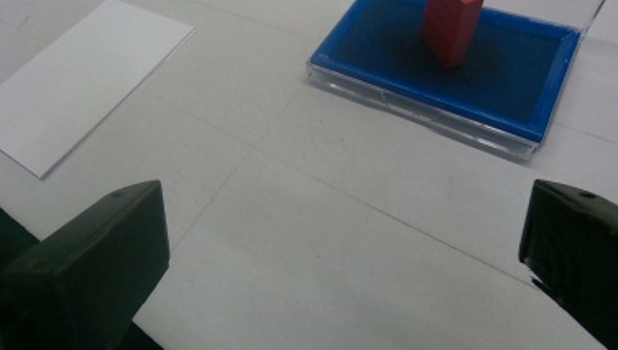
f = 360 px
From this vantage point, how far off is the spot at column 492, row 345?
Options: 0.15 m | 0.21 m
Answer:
0.15 m
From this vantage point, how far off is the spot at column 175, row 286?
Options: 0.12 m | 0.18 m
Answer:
0.18 m
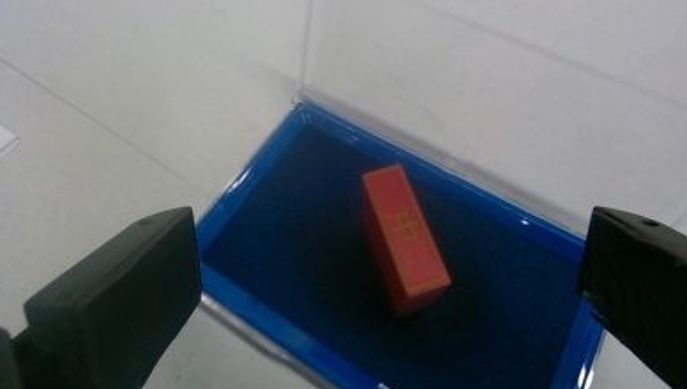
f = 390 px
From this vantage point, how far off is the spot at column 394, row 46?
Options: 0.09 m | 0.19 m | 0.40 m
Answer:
0.19 m
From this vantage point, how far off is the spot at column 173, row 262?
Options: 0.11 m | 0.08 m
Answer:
0.08 m
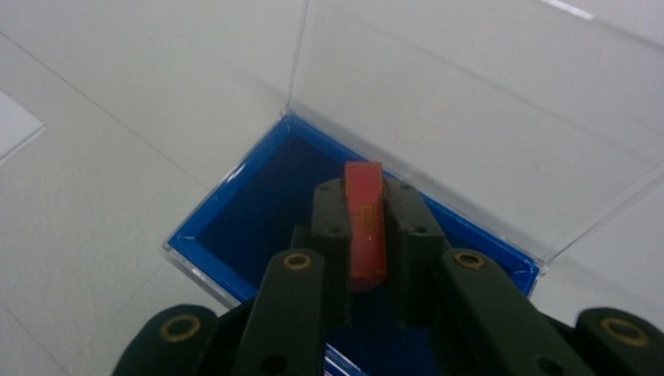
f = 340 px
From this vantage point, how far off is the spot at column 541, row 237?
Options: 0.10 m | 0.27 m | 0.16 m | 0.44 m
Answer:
0.16 m
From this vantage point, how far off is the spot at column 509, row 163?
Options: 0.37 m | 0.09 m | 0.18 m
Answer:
0.18 m
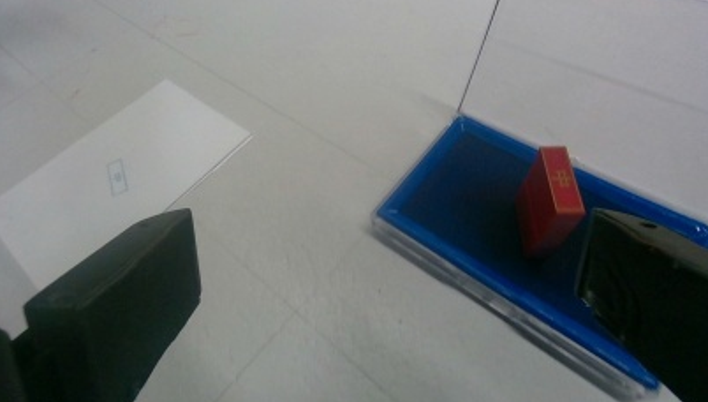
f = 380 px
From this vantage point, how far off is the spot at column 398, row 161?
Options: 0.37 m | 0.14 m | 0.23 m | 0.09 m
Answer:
0.23 m
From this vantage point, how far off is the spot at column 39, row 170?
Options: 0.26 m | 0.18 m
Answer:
0.26 m
